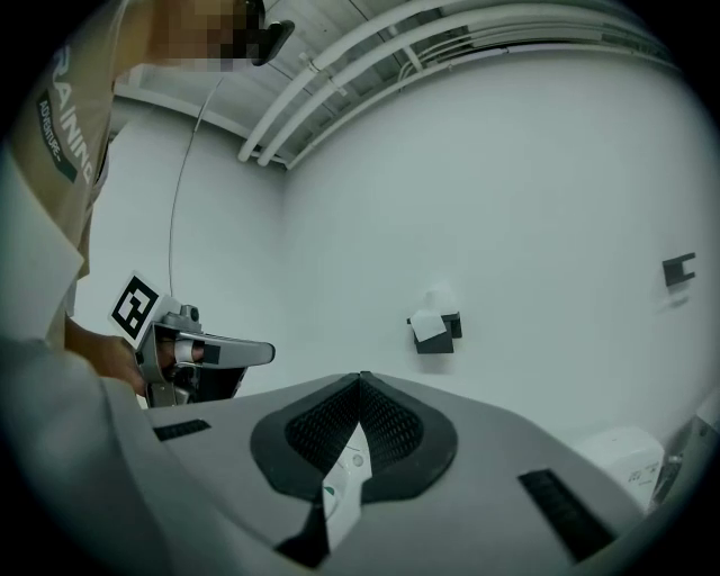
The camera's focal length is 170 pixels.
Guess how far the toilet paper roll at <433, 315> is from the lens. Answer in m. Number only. 0.538
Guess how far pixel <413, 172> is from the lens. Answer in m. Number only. 0.709
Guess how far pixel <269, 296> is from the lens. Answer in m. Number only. 1.181
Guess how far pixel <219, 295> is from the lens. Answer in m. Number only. 0.914
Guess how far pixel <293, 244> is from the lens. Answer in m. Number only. 1.239
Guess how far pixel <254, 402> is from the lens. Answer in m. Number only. 0.063
